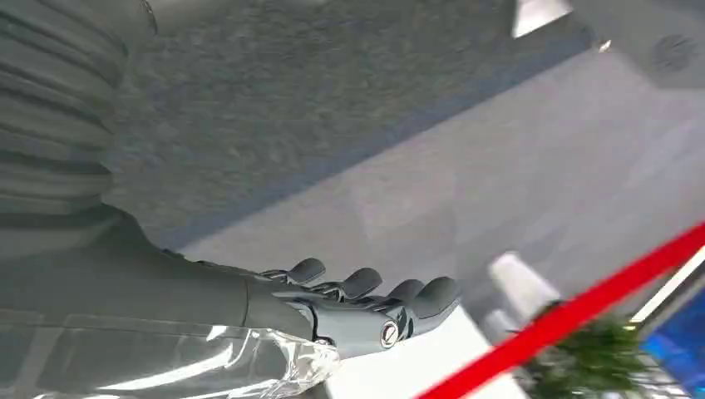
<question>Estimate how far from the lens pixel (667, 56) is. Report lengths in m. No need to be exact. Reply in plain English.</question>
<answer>Measured from the camera, pixel (667, 56) is 0.86 metres away.</answer>
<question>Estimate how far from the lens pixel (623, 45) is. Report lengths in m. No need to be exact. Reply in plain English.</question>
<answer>Measured from the camera, pixel (623, 45) is 0.94 metres away.</answer>
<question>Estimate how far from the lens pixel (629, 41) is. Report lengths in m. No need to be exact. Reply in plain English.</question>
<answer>Measured from the camera, pixel (629, 41) is 0.92 metres away.</answer>
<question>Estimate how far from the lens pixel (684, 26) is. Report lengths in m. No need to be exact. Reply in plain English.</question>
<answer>Measured from the camera, pixel (684, 26) is 0.80 metres away.</answer>
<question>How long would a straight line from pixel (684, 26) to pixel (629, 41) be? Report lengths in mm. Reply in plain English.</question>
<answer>From pixel (684, 26) to pixel (629, 41) it is 123 millimetres.</answer>
